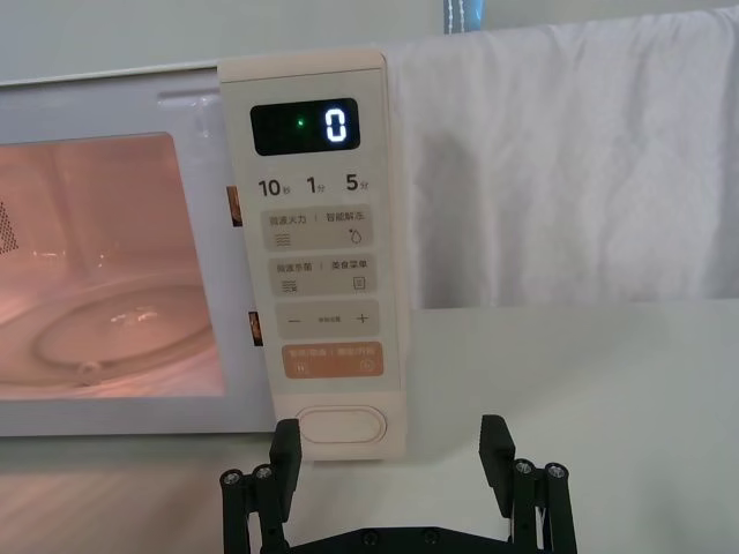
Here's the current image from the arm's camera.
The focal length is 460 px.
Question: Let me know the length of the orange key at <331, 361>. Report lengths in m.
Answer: Roughly 0.059 m at its longest.

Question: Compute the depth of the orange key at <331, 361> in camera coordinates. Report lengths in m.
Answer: The orange key at <331, 361> sits about 0.268 m away.

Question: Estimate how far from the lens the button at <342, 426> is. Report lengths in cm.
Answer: Close to 28.5 cm.

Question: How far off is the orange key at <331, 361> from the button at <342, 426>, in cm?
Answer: I get 4.7 cm.

